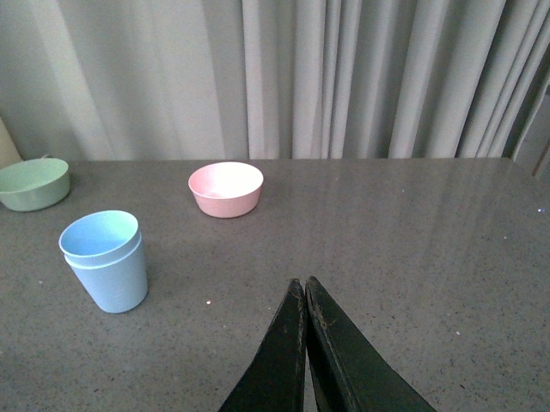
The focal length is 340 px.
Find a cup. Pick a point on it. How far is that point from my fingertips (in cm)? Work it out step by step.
Where the fingertips would meet: at (302, 286), depth: about 10.0 cm
Cup: at (101, 244), depth: about 39.1 cm
Ahead = object depth - fingertip depth = 39.1 - 10.0 = 29.1 cm
Right of the fingertips: about -20.7 cm
Down from the fingertips: about 1.7 cm
Total distance = sqrt(ahead^2 + right^2 + down^2) = sqrt(29.1^2 + (-20.7)^2 + 1.7^2) = 35.8 cm
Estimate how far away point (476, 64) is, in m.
0.602
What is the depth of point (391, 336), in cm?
35.9
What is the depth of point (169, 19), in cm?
57.1
